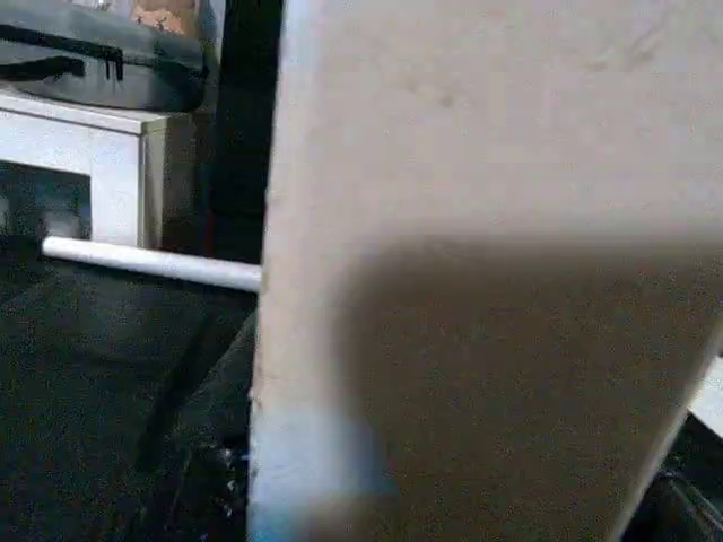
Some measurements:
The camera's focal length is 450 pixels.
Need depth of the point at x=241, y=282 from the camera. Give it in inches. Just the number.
22.1
